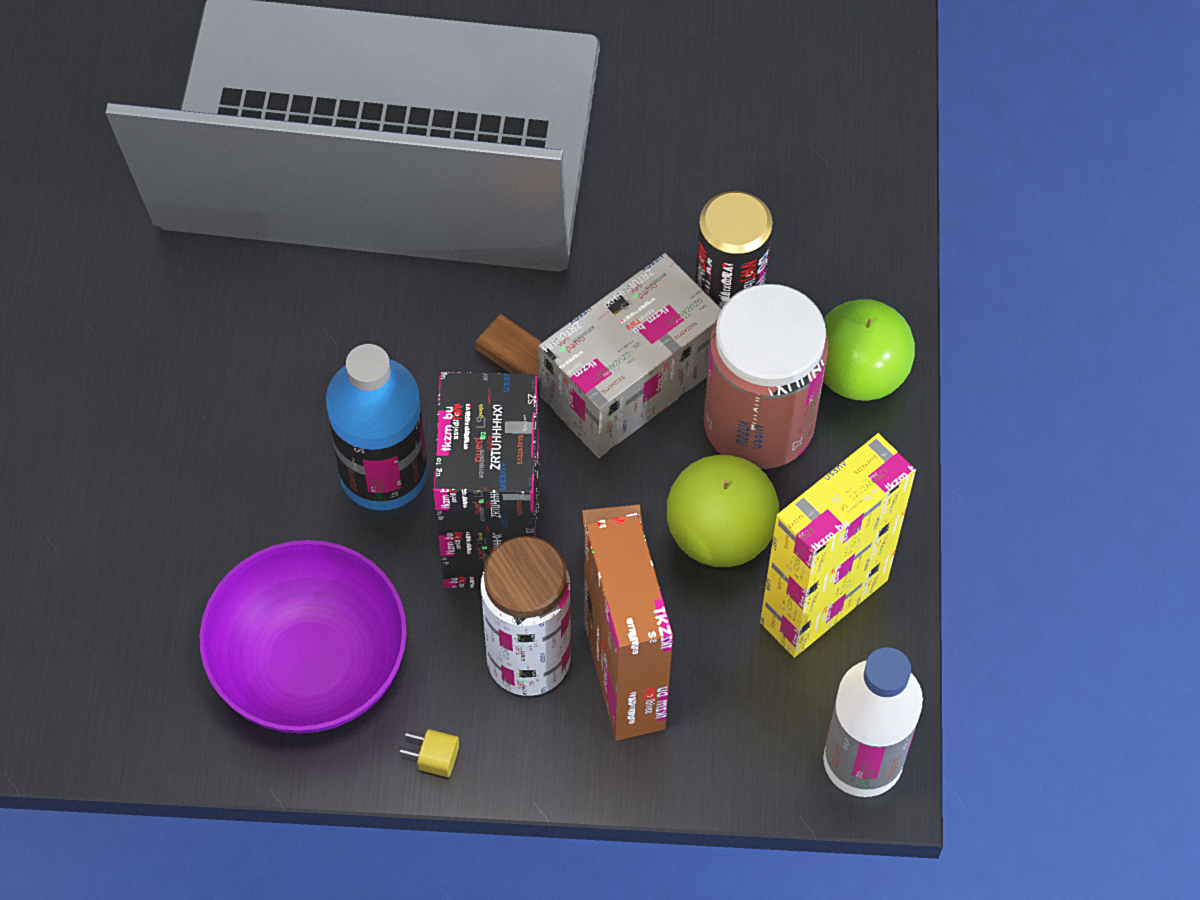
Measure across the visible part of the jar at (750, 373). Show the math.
True span ≈ 8.1 cm
Edge pixels: (708, 366), (821, 385)
Apparent span = √((821 - 708)² + (385 - 366)²) = 115 px
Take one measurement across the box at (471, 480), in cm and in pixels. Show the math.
True span ≈ 7.1 cm
Edge pixels: (434, 480), (539, 480)
Apparent span = 539 - 434 = 105 px
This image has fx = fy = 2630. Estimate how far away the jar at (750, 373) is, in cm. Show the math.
Distance = focal length · true span / apparent span = 2630 · 8.1 / 115 = 185.2 cm
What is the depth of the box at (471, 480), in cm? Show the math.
Distance = focal length · true span / apparent span = 2630 · 7.1 / 105 = 177.8 cm
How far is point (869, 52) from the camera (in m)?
2.144
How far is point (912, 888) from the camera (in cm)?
254.9
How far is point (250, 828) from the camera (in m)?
2.572
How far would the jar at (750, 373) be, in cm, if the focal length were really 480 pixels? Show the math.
Distance = focal length · true span / apparent span = 480 · 8.1 / 115 = 33.8 cm
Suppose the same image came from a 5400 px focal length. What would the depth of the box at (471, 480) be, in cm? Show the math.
Distance = focal length · true span / apparent span = 5400 · 7.1 / 105 = 365.1 cm
